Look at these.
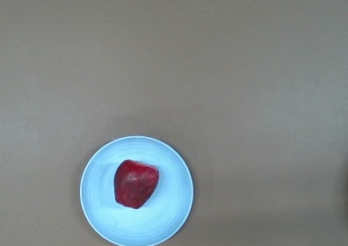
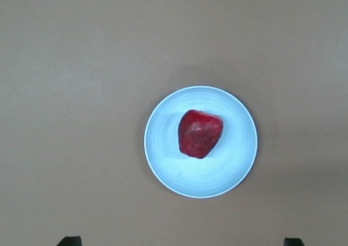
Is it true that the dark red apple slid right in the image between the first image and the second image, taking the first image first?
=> yes
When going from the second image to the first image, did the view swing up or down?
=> up
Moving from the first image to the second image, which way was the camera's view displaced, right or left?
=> left
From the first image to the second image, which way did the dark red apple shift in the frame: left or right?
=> right
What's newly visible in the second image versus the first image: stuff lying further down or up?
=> down
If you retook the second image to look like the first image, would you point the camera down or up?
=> up
